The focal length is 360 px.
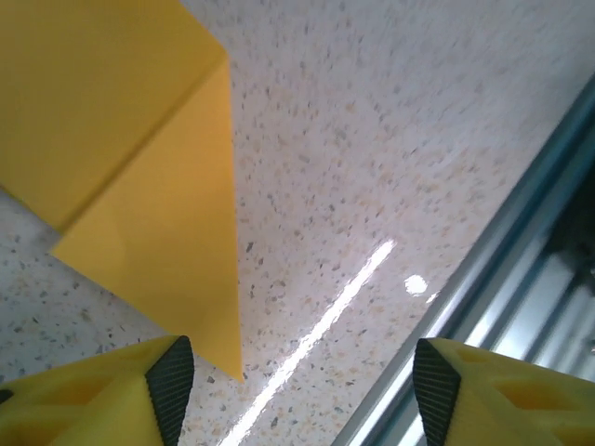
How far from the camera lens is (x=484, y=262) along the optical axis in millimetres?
218

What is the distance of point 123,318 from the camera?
16.1cm

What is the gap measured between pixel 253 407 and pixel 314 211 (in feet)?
0.331

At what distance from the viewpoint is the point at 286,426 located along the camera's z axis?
176 mm

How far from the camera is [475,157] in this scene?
224 mm

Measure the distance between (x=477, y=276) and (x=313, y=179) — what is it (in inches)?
4.55

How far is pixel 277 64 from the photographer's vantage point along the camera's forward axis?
0.636 ft

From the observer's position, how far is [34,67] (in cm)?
13.6

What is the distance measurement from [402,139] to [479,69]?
3.13 inches

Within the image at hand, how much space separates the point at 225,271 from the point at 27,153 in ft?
0.302

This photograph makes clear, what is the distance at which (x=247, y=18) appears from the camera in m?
0.192

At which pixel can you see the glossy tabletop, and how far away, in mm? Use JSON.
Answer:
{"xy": [372, 139], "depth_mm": 205}

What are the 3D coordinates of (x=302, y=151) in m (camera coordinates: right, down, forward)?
(0.003, -0.037, 0.193)

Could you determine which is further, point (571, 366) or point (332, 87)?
point (571, 366)

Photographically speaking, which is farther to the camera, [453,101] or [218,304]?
[453,101]

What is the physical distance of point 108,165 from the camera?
147mm

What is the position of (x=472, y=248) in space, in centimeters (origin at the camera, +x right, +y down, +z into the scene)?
(10.5, 1.6, 21.7)

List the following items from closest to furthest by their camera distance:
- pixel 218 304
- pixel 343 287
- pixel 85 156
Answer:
1. pixel 85 156
2. pixel 218 304
3. pixel 343 287
